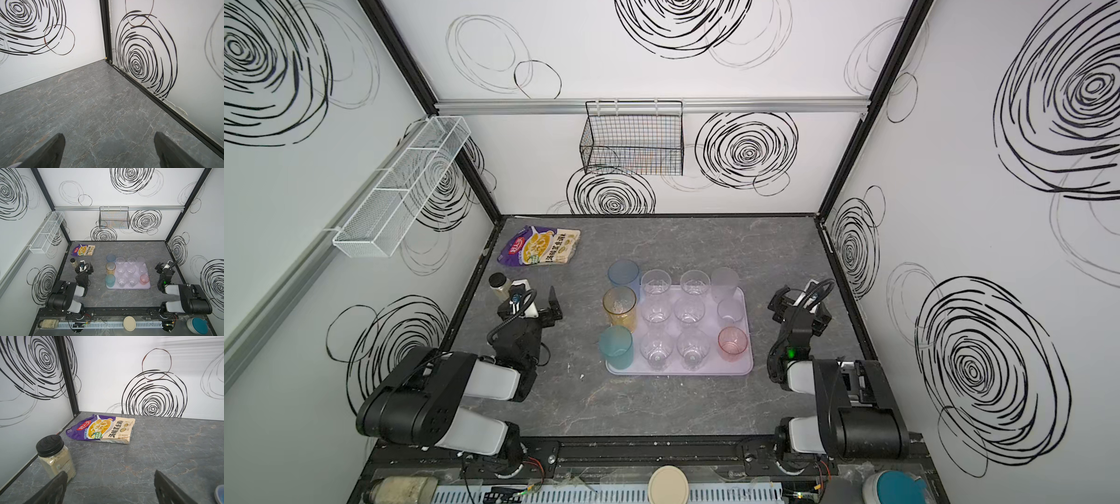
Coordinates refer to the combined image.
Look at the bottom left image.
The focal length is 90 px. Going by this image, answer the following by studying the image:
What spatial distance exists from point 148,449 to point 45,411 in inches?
15.94

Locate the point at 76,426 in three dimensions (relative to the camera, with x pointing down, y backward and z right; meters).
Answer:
(0.025, -0.386, -0.147)

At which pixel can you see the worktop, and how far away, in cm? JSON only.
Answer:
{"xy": [151, 452], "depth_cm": 28.4}

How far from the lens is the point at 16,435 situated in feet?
0.914

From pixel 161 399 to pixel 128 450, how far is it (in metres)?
0.328

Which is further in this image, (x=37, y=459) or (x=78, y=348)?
(x=78, y=348)

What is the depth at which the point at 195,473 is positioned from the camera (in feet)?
0.751

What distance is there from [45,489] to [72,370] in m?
0.542

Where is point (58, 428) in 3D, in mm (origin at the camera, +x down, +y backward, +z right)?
(37, -444, -256)

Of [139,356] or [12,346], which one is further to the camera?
[139,356]

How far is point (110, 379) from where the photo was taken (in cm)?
48.3

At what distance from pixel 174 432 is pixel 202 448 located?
0.291ft

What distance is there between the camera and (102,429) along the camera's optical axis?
34.3cm

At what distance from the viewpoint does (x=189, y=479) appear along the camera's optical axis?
0.218m

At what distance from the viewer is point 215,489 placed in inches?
7.39

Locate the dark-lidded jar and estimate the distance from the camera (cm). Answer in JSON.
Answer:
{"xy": [54, 456], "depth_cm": 16.7}

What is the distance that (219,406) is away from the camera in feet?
1.441

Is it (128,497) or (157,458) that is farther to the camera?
(157,458)

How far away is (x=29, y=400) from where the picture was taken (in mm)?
313
